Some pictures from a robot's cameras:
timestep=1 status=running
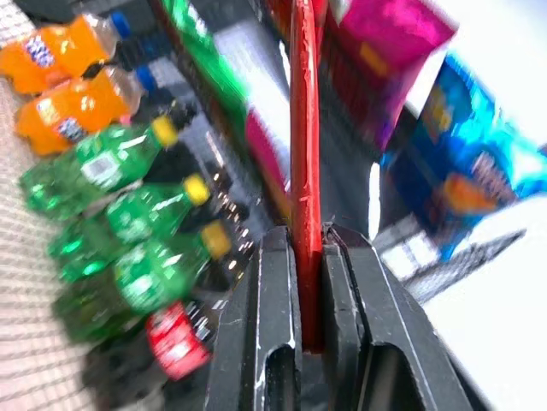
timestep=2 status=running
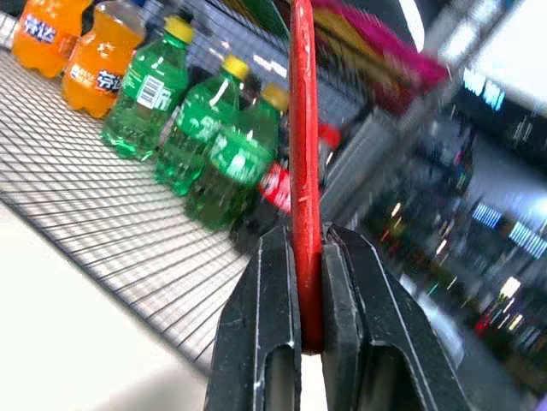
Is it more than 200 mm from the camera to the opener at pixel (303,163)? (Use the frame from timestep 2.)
no
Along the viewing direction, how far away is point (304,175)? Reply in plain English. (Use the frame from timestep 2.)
It's about 77 mm away.
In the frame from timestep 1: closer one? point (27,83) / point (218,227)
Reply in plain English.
I'd say point (218,227).
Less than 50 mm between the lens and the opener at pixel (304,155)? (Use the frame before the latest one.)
no
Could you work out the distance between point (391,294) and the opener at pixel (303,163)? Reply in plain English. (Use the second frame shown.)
Somewhere around 33 mm.
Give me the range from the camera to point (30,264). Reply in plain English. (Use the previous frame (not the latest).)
It's 294 mm away.
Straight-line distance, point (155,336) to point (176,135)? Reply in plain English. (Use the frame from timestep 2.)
That's roughly 234 mm.
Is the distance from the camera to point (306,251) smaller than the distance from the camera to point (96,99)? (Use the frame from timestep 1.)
yes
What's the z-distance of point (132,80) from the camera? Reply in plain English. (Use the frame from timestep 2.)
I'd estimate 348 mm.
